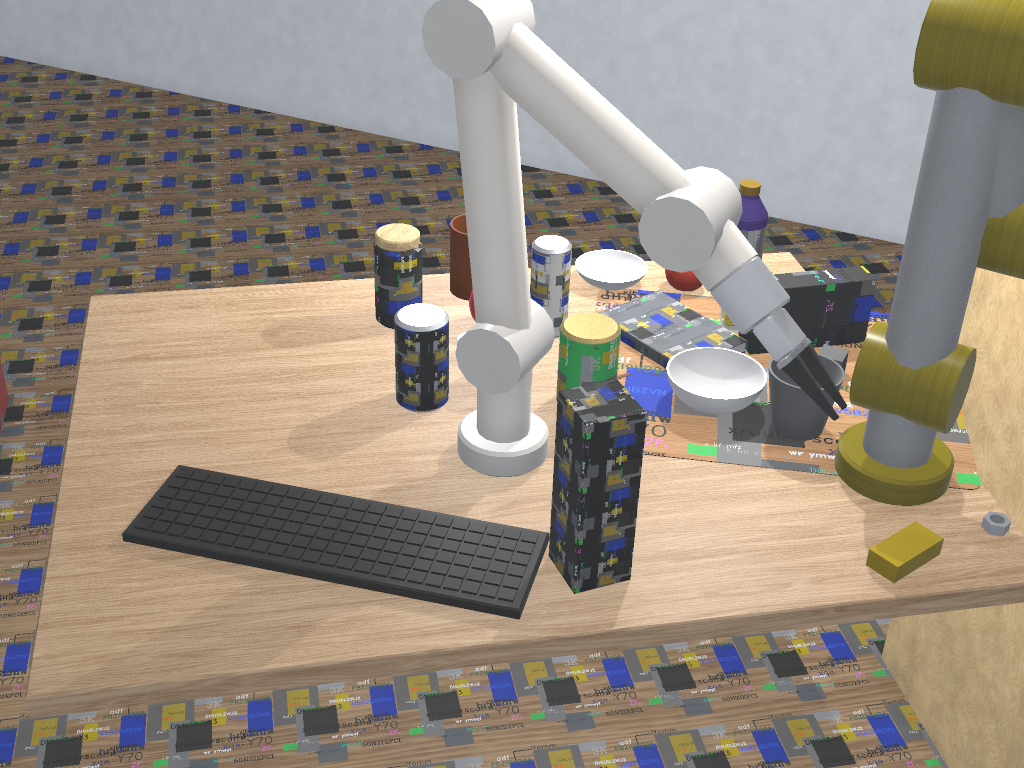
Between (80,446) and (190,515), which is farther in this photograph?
(80,446)

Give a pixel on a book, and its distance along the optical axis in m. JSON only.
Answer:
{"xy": [668, 328], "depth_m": 1.777}

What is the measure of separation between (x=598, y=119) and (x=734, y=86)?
304.2 cm

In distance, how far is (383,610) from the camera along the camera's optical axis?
1311 millimetres

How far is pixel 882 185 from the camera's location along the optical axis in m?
4.131

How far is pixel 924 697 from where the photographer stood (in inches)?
95.35

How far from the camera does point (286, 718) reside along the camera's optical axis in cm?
240.6

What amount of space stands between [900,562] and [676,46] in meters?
3.113

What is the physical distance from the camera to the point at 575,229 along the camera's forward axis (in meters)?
4.216

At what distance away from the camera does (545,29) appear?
4371 mm

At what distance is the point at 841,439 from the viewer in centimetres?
153.2

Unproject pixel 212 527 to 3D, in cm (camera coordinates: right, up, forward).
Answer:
(-31.8, -15.2, 138.8)

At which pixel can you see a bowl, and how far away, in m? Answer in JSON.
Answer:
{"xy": [611, 269], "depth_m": 1.948}

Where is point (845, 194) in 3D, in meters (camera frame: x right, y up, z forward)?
(1.070, 0.608, 4.197)

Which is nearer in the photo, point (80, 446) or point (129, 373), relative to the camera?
point (80, 446)

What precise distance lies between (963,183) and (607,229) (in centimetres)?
294.4

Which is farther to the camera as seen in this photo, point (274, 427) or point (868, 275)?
point (868, 275)

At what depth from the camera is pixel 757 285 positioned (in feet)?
4.269

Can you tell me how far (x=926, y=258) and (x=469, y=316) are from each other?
2.237 feet
